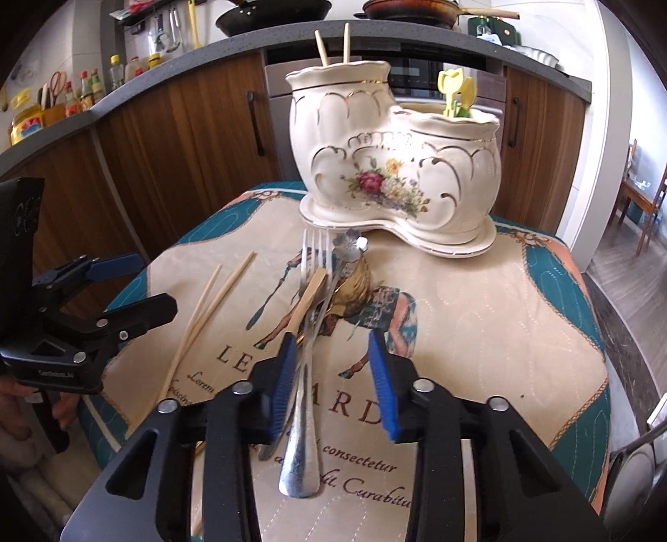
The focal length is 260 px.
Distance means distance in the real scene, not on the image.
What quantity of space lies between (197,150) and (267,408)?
60.1 centimetres

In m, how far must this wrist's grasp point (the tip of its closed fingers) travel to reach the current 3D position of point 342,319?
0.04

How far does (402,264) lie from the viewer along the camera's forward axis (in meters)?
0.20

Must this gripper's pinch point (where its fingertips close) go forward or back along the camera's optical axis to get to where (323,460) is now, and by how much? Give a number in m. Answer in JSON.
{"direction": "back", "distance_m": 0.026}

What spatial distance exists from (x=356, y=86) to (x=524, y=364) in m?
0.21

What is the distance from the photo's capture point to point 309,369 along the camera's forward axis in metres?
0.14

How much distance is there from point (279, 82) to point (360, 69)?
1.326ft

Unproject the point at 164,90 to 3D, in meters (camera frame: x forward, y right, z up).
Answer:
(0.359, -0.376, 0.410)

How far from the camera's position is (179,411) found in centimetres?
6.1

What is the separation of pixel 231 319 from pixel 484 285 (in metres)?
0.19

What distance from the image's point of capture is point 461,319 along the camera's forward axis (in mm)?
156

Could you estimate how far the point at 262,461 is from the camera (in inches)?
4.06

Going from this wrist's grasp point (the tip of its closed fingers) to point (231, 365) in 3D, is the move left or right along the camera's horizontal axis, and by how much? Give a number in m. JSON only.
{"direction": "left", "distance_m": 0.067}

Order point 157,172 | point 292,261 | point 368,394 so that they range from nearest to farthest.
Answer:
point 368,394
point 292,261
point 157,172

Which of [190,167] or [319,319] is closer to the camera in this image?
[319,319]

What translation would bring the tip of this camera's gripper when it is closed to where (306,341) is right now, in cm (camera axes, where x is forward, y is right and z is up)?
(2.7, -1.8, -0.5)

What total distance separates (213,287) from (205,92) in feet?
1.56

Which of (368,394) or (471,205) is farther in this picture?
(471,205)

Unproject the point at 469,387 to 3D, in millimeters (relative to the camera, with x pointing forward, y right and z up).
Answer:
(121, 77, -63)

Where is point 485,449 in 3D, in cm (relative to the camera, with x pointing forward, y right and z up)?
(5.1, 4.3, -4.9)

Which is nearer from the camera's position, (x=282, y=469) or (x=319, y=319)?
(x=282, y=469)

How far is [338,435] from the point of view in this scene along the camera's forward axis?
113mm

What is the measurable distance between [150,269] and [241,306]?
144mm

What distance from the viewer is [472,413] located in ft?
0.22

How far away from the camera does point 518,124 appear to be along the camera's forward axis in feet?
1.60

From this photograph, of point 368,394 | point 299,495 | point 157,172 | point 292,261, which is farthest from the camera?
point 157,172

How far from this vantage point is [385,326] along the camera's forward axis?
0.532 feet
